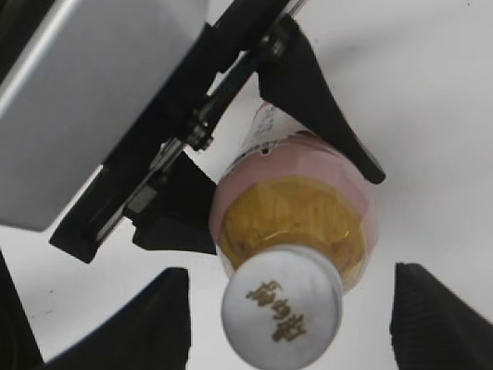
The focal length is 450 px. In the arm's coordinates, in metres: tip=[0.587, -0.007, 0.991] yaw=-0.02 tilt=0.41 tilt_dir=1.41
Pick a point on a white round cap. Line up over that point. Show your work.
White round cap: pixel (283, 297)
Spot straight below the gripper: (294, 301)
Error right in the image ≈ -0.003 m
Error up in the image ≈ 0.002 m
Image right, in the arm's axes = (cos(yaw), sin(yaw)) = (cos(-0.02), sin(-0.02)) = (1.000, -0.020)
Image up, in the arm's axes = (-sin(yaw), cos(yaw)) = (0.020, 1.000)
Move = error right × image right + error up × image up = -0.003 × (1.000, -0.020) + 0.002 × (0.020, 1.000) = (-0.003, 0.002) m
Goal = tip + move = (0.587, -0.007) + (-0.003, 0.002) = (0.584, -0.005) m
Distance to move = √((-0.003)² + 0.002²) = 0.004 m
Lined up before moving (within 0.02 m)? 0.004 < 0.02, so yes
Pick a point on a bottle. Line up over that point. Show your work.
Bottle: pixel (293, 217)
Spot straight below the gripper: (294, 301)
Error right in the image ≈ 0.003 m
Error up in the image ≈ 0.021 m
Image right, in the arm's axes = (cos(yaw), sin(yaw)) = (cos(-0.02), sin(-0.02)) = (1.000, -0.020)
Image up, in the arm's axes = (-sin(yaw), cos(yaw)) = (0.020, 1.000)
Move = error right × image right + error up × image up = 0.003 × (1.000, -0.020) + 0.021 × (0.020, 1.000) = (0.003, 0.021) m
Goal = tip + move = (0.587, -0.007) + (0.003, 0.021) = (0.590, 0.014) m
Distance to move = √(0.003² + 0.021²) = 0.021 m
Lined up before moving (within 0.02 m)? 0.021 ≥ 0.02, so no
